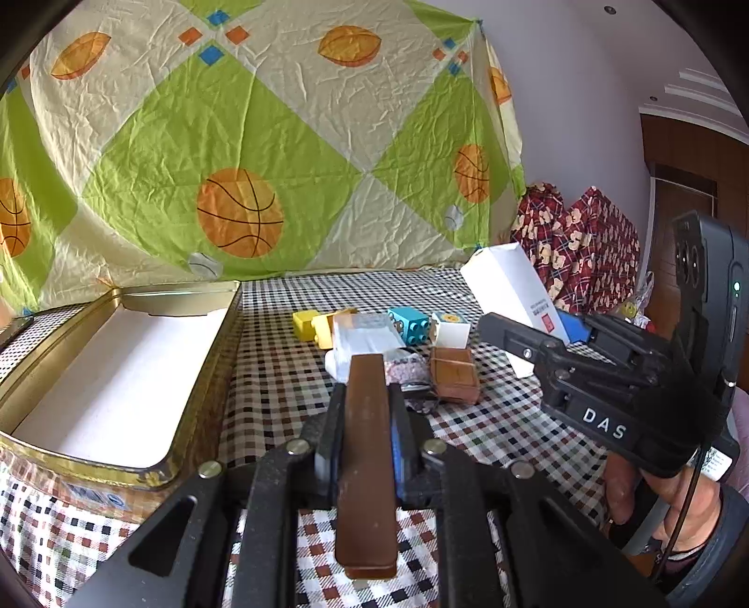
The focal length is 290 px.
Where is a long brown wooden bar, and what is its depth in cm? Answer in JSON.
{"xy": [366, 463], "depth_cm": 7.8}
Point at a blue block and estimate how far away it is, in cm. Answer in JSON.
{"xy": [412, 325], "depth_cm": 30.4}
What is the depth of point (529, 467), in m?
0.064
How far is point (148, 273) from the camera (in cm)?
40.4
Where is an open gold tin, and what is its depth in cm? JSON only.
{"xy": [206, 374], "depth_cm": 15.3}
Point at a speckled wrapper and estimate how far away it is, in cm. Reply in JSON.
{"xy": [405, 372], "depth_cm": 17.6}
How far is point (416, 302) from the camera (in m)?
0.460
